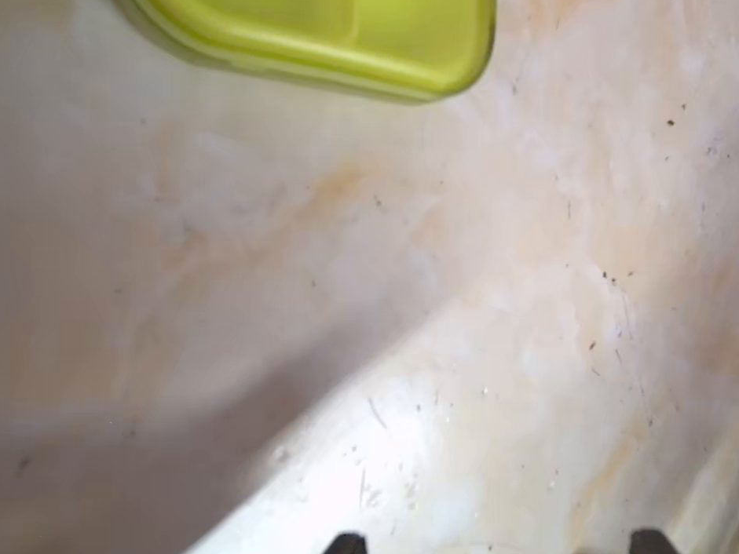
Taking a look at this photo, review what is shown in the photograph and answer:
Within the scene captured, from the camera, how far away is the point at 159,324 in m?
0.11

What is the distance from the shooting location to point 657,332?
0.596 feet

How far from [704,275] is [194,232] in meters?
0.19

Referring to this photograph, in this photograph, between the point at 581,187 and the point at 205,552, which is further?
the point at 581,187

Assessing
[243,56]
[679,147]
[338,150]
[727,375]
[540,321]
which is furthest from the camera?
[727,375]

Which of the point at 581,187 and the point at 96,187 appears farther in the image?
the point at 581,187

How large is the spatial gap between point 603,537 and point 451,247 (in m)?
0.12

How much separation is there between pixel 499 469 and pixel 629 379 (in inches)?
2.52

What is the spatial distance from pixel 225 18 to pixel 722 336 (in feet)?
0.73

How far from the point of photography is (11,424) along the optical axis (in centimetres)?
9.9

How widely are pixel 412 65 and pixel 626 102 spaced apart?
0.330 ft

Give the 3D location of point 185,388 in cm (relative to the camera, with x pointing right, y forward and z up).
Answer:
(-3.2, 11.0, -1.9)

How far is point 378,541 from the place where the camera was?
13.1 centimetres

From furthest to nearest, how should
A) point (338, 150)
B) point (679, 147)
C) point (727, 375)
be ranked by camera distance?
point (727, 375) → point (679, 147) → point (338, 150)

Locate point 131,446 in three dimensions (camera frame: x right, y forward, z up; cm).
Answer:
(-4.0, 10.6, -2.8)

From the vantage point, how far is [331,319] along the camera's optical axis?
0.399ft

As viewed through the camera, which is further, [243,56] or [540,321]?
[540,321]

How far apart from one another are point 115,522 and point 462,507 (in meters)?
0.08

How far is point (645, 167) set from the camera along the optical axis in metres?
0.17

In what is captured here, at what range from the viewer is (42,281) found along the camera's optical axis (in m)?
0.10

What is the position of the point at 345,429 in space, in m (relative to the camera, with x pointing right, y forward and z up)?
(-0.004, 0.125, -0.032)

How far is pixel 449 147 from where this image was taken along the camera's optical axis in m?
0.13

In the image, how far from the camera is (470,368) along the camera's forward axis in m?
0.14
